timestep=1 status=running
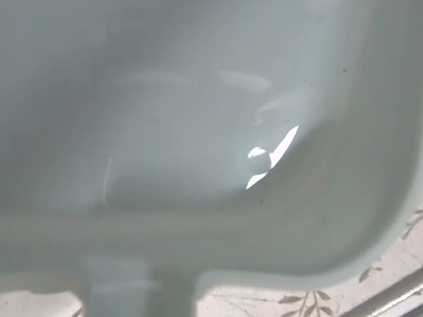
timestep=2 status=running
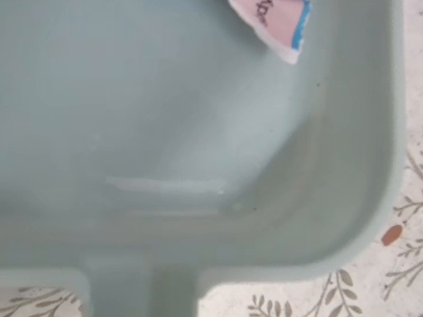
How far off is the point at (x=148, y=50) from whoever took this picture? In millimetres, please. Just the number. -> 104
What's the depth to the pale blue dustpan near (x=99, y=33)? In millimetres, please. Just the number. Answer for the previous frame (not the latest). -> 97
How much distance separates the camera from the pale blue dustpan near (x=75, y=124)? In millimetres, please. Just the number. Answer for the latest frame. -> 99
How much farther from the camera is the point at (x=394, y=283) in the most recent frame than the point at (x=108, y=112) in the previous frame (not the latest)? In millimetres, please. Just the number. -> 62
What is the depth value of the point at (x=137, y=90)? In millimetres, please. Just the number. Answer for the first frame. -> 103
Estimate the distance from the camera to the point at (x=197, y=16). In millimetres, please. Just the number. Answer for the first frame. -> 103
